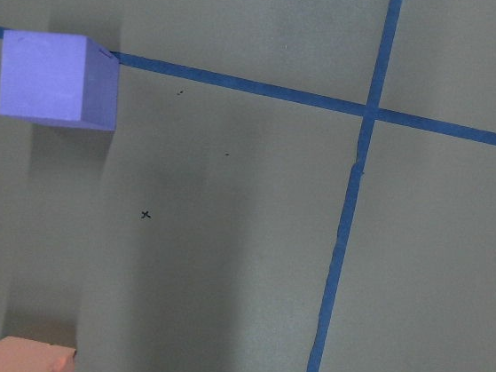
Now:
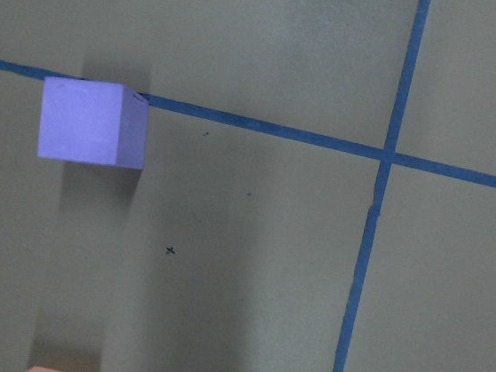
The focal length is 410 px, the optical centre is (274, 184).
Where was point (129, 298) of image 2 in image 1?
[104, 265]
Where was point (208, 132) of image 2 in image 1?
[182, 91]
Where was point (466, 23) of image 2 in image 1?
out of view
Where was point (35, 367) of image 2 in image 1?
[7, 337]
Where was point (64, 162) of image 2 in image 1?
[31, 125]
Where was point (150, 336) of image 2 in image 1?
[127, 303]
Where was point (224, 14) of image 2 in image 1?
out of view
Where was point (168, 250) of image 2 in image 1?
[143, 215]
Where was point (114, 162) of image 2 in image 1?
[79, 119]
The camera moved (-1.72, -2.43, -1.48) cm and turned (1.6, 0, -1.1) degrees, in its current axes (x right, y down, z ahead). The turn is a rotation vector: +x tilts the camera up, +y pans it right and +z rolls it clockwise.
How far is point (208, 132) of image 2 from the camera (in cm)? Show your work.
Same point in image 1: (182, 91)
Lens distortion: small
Corrected for the turn = (182, 91) rotated by (-1.6, 0, 1.1) degrees = (184, 101)
Disparity in y = 101 - 132 = -31 px
Pixels from centre = 101 - 184 = -83 px
Depth = (focal length * move down - pixels from centre * move ahead) / disparity = (410 * (-2.43) - (-83) * (-1.48)) / (-31) = (-996.3 - 122.84) / (-31) = -1119.14 / (-31) = 36.1 cm
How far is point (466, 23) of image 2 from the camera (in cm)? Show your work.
Same point in image 1: out of view, so can't triangulate
Depth by eye ≈ 36.1 cm
